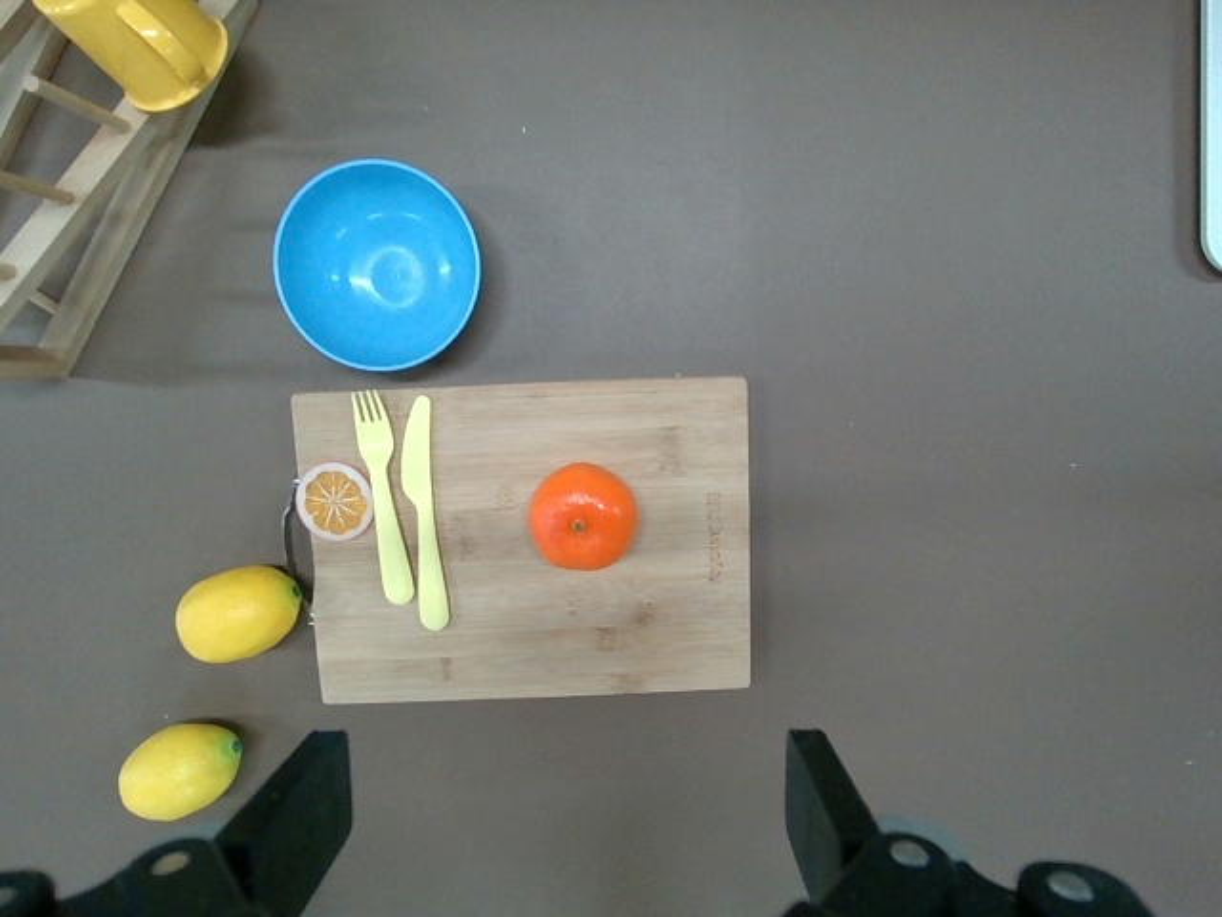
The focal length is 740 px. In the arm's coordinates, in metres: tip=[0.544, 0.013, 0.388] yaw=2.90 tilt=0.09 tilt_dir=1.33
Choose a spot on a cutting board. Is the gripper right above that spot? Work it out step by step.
Cutting board: at (655, 621)
Where the gripper would land: (602, 466)
Offset right in the image: about 0.036 m
Offset up in the image: about -0.123 m
Image right, in the arm's axes = (cos(yaw), sin(yaw)) = (cos(2.90), sin(2.90)) = (-0.971, 0.239)
Image up, in the arm's axes = (-sin(yaw), cos(yaw)) = (-0.239, -0.971)
Move = offset right * image right + offset up * image up = 0.036 * (-0.971, 0.239) + (-0.123) * (-0.239, -0.971) = (-0.006, 0.128) m
Target = tip + move = (0.544, 0.013) + (-0.006, 0.128) = (0.538, 0.141) m
Length of the move = sqrt((-0.006)^2 + 0.128^2) = 0.128 m
Lined up (within 0.02 m)? 0.128 >= 0.02, so no
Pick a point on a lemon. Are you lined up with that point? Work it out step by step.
Lemon: at (235, 612)
Where the gripper would land: (602, 466)
Offset right in the image: about -0.258 m
Offset up in the image: about -0.093 m
Image right, in the arm's axes = (cos(yaw), sin(yaw)) = (cos(2.90), sin(2.90)) = (-0.971, 0.239)
Image up, in the arm's axes = (-sin(yaw), cos(yaw)) = (-0.239, -0.971)
Move = offset right * image right + offset up * image up = -0.258 * (-0.971, 0.239) + (-0.093) * (-0.239, -0.971) = (0.273, 0.029) m
Target = tip + move = (0.544, 0.013) + (0.273, 0.029) = (0.817, 0.042) m
Length of the move = sqrt(0.273^2 + 0.029^2) = 0.275 m
Lined up (within 0.02 m)? 0.275 >= 0.02, so no
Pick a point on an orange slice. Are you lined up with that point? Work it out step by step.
Orange slice: at (333, 491)
Where the gripper would land: (602, 466)
Offset right in the image: about -0.197 m
Offset up in the image: about -0.017 m
Image right, in the arm's axes = (cos(yaw), sin(yaw)) = (cos(2.90), sin(2.90)) = (-0.971, 0.239)
Image up, in the arm's axes = (-sin(yaw), cos(yaw)) = (-0.239, -0.971)
Move = offset right * image right + offset up * image up = -0.197 * (-0.971, 0.239) + (-0.017) * (-0.239, -0.971) = (0.195, -0.031) m
Target = tip + move = (0.544, 0.013) + (0.195, -0.031) = (0.739, -0.018) m
Length of the move = sqrt(0.195^2 + (-0.031)^2) = 0.197 m
Lined up (within 0.02 m)? 0.197 >= 0.02, so no
